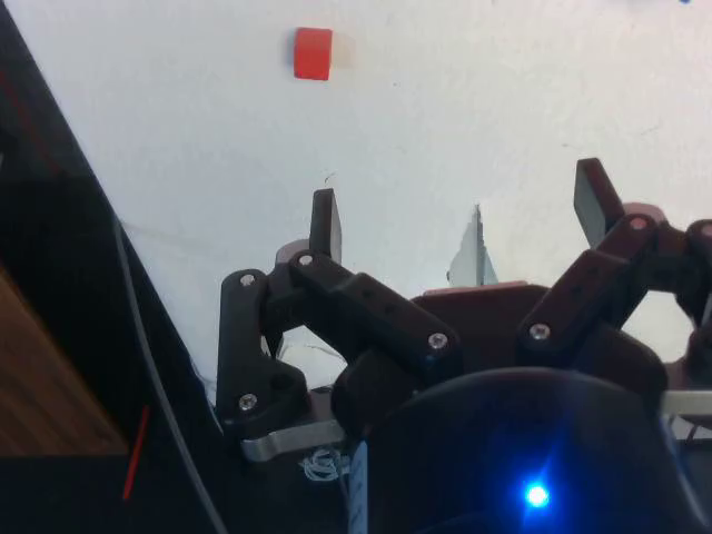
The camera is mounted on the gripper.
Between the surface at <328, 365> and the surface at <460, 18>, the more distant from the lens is the surface at <328, 365>.
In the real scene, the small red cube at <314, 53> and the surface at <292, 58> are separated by 4.0 cm, point to point.
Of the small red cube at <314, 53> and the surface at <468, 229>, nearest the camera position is the small red cube at <314, 53>.
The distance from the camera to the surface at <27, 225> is 127.9 cm.
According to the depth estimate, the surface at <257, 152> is 64.4 cm from the camera.
